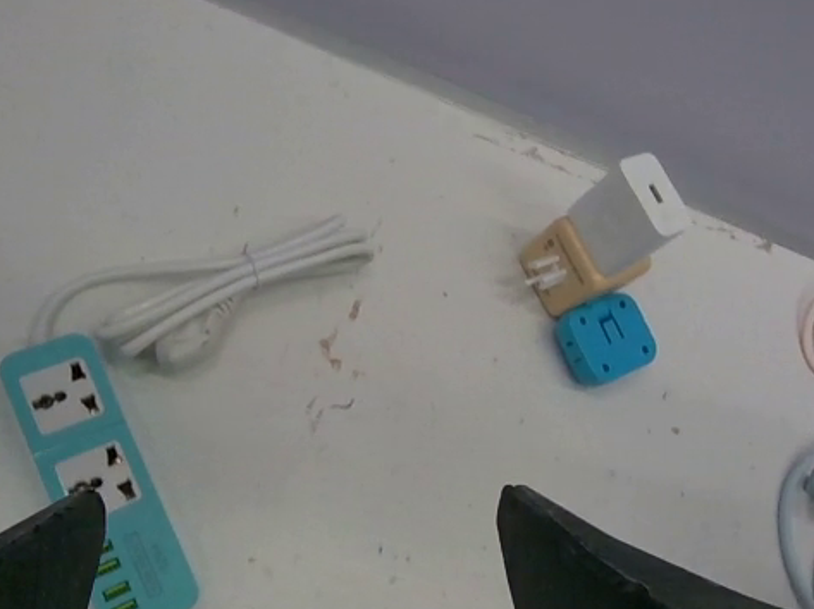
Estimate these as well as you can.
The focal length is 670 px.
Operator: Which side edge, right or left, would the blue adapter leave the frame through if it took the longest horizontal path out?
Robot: left
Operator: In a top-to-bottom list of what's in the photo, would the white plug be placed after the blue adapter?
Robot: no
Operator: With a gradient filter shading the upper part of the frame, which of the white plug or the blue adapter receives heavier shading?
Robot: the white plug
